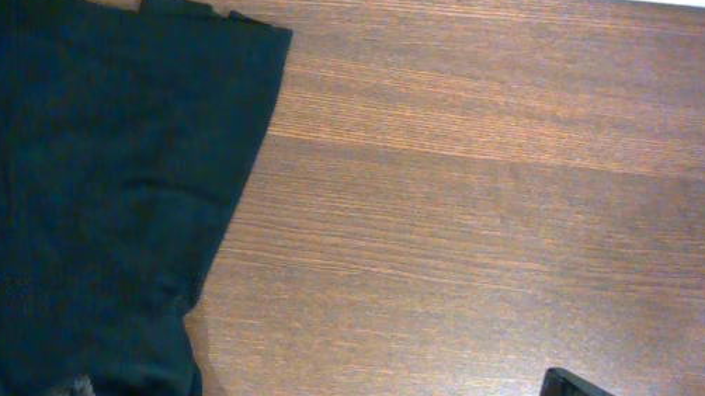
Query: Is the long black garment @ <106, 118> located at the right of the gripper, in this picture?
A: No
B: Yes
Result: A
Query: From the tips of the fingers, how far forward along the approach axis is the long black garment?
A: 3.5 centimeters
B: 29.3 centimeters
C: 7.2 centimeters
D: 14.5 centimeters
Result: B
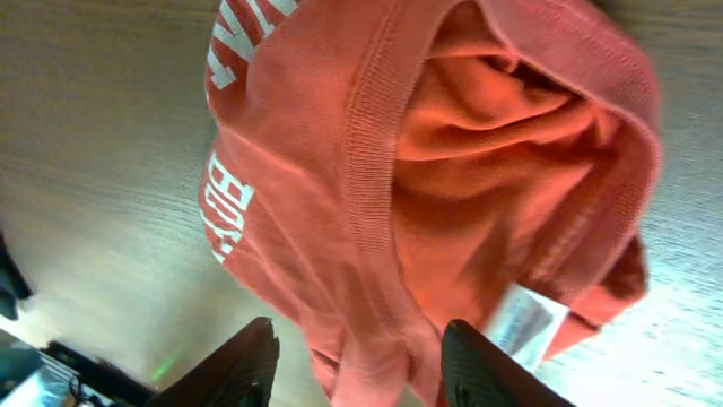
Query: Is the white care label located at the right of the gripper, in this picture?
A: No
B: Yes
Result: B
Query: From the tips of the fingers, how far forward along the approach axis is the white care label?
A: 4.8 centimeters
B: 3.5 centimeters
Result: A
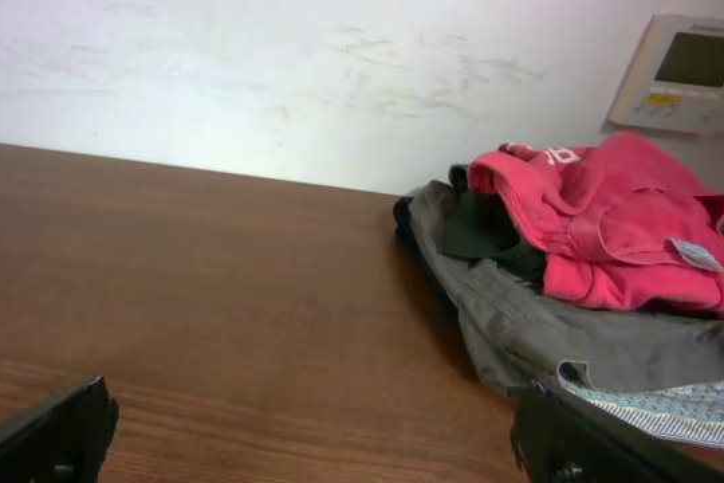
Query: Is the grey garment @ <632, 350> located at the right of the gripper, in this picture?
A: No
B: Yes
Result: B
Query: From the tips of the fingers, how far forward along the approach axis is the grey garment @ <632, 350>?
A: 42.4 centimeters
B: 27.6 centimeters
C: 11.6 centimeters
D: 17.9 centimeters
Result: D
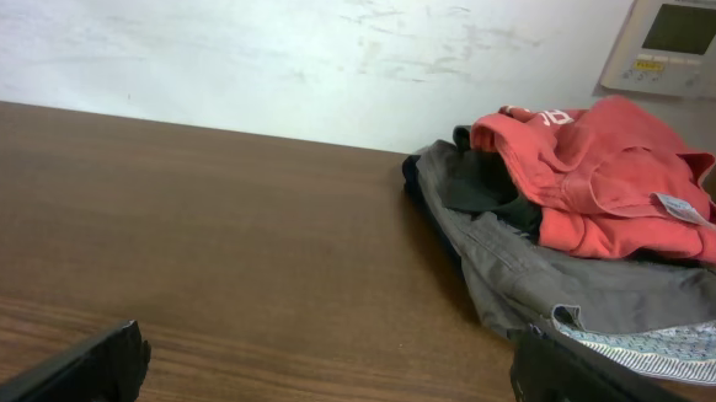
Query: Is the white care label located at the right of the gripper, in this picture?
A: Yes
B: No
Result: A
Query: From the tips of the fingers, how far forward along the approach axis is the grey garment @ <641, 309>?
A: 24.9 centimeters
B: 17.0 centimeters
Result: B
